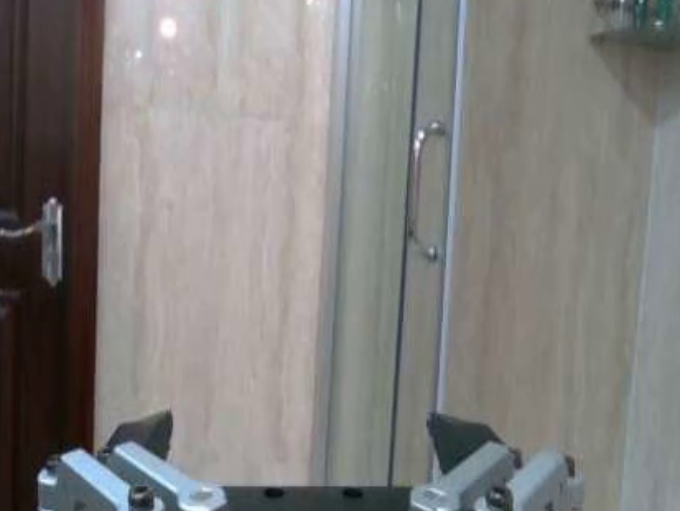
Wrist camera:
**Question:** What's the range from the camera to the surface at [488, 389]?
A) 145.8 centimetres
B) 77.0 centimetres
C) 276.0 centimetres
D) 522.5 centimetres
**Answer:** A) 145.8 centimetres

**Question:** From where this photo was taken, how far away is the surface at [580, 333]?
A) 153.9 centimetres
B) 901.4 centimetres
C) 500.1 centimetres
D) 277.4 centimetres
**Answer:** A) 153.9 centimetres

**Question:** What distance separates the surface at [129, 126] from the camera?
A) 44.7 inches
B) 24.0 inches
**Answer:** A) 44.7 inches

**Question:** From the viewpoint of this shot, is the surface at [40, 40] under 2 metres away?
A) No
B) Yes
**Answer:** B) Yes

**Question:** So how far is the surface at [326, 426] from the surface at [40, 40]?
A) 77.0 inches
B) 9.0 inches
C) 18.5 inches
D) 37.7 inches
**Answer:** D) 37.7 inches

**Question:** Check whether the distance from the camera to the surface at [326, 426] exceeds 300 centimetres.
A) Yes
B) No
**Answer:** B) No

